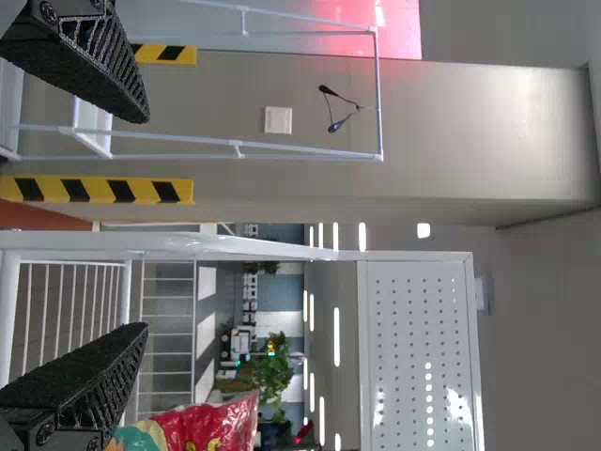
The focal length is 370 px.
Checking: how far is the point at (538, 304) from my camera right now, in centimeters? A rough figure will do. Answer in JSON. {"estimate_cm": 207}
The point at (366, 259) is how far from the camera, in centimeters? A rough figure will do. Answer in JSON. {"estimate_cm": 57}
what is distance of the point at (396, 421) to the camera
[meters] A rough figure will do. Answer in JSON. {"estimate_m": 0.54}
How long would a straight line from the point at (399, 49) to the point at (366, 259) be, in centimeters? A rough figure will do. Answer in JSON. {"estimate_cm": 156}
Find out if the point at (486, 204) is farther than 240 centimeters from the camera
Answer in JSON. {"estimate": false}
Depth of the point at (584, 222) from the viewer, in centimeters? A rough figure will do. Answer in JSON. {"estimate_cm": 181}
